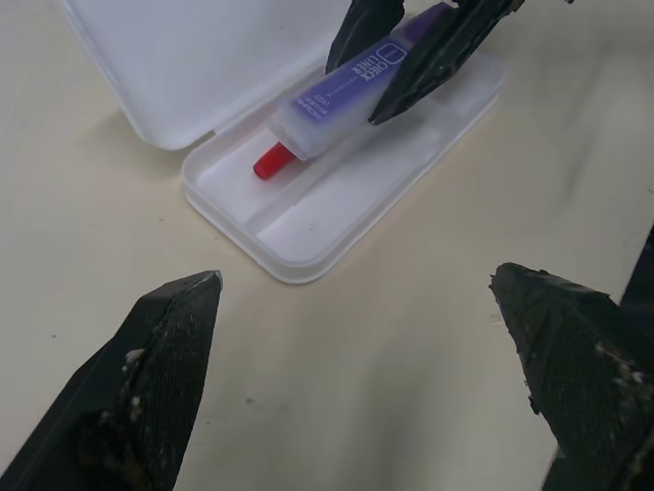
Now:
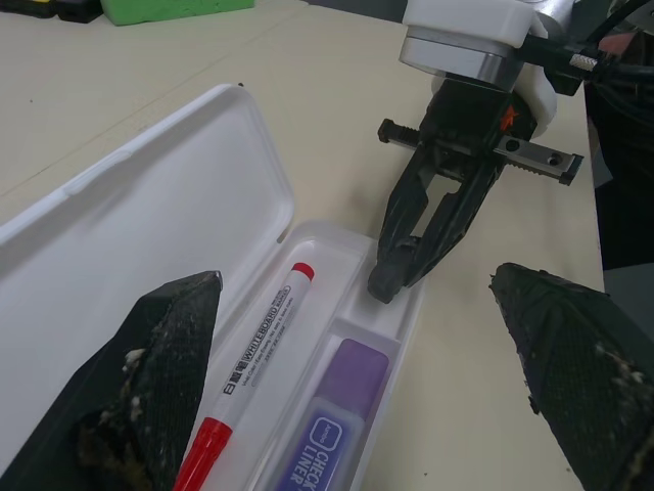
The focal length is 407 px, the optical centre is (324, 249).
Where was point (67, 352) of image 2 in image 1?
[205, 33]
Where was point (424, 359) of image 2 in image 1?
[485, 149]
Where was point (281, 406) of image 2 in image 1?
[353, 146]
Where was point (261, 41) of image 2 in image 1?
out of view
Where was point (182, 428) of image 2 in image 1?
on the gripper
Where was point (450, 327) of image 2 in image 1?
[517, 132]
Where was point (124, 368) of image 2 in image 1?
on the gripper
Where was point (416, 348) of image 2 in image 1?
[480, 139]
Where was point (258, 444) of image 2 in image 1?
[329, 164]
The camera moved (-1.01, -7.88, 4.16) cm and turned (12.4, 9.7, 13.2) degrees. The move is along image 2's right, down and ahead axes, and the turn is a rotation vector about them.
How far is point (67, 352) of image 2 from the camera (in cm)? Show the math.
Same point in image 1: (205, 33)
Lens distortion: small
With the camera's turn undone = (205, 33) rotated by (-12.4, -9.7, -13.2) degrees = (102, 163)
Parallax in y = 163 - 352 = -189 px
Pixels from centre = 163 - 249 = -86 px
Depth = (focal length * move down - pixels from centre * move ahead) / parallax = (407 * (-7.88) - (-86) * 4.16) / (-189) = (-3207.16 - (-357.76)) / (-189) = -2849.4 / (-189) = 15.1 cm
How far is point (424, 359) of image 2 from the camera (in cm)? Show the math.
Same point in image 1: (485, 149)
Lens distortion: small
With the camera's turn undone = (485, 149) rotated by (-12.4, -9.7, -13.2) degrees = (391, 217)
Parallax in y = 217 - 359 = -142 px
Pixels from centre = 217 - 249 = -32 px
Depth = (focal length * move down - pixels from centre * move ahead) / parallax = (407 * (-7.88) - (-32) * 4.16) / (-142) = (-3207.16 - (-133.12)) / (-142) = -3074.04 / (-142) = 21.6 cm
